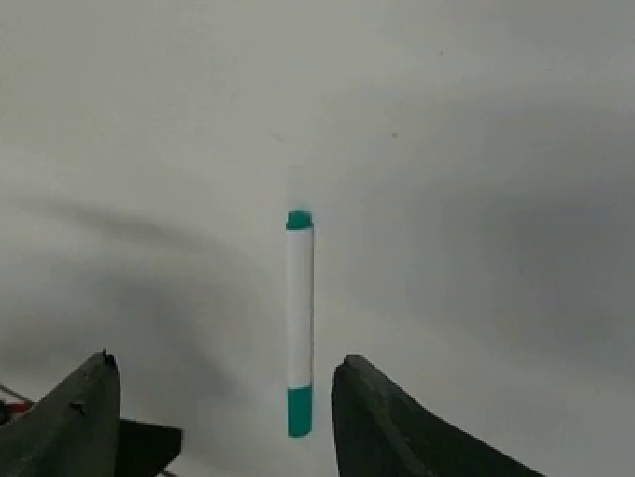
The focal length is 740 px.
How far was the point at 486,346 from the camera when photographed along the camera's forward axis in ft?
1.06

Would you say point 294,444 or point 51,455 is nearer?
point 51,455

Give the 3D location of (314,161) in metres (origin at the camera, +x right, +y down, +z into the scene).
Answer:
(-0.002, -0.036, 0.349)

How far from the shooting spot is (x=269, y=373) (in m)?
0.40

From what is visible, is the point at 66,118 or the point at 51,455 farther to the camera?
the point at 66,118

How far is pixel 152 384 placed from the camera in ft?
1.51

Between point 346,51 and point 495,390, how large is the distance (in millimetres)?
160

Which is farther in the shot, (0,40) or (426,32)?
(0,40)

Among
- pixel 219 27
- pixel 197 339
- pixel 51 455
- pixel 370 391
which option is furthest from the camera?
pixel 197 339

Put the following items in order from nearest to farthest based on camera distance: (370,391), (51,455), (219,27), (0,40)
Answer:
(51,455) < (370,391) < (219,27) < (0,40)

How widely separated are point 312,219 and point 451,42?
105 mm

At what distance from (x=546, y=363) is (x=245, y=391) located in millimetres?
174

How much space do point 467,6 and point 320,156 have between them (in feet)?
0.31

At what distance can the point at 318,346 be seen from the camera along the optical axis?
37.4 centimetres

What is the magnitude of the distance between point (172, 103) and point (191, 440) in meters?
0.21

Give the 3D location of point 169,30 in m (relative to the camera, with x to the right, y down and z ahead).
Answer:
(-0.077, -0.107, 0.378)

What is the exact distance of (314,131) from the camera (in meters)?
0.34

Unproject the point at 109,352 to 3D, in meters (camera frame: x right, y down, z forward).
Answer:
(-0.139, 0.076, 0.478)

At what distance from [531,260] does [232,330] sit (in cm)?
17.4

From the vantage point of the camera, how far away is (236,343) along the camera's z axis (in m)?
0.41

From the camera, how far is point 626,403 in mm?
295

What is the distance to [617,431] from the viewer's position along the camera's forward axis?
300 millimetres

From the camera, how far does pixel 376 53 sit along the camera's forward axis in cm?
31.7
